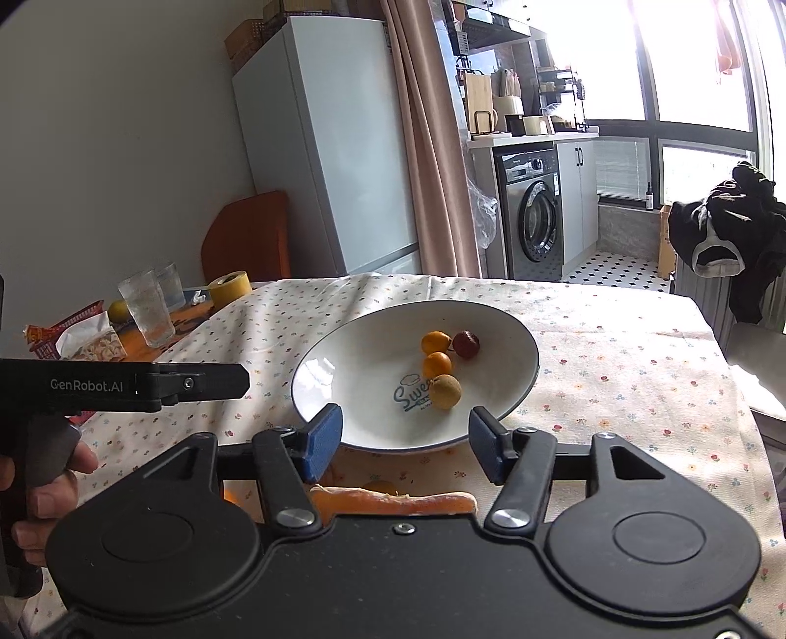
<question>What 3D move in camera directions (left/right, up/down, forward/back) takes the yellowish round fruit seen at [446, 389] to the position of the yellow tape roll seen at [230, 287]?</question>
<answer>341 millimetres left; 117 millimetres up; 315 millimetres forward.</answer>
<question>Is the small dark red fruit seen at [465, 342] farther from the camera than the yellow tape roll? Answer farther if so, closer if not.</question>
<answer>Closer.</answer>
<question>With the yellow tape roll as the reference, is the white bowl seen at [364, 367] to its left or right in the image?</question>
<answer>Right.</answer>
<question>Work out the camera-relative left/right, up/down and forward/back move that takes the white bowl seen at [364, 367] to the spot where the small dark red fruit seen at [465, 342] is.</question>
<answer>94 millimetres right; 25 millimetres up; 24 millimetres back.</answer>
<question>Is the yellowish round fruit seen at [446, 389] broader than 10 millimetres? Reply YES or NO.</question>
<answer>YES.</answer>
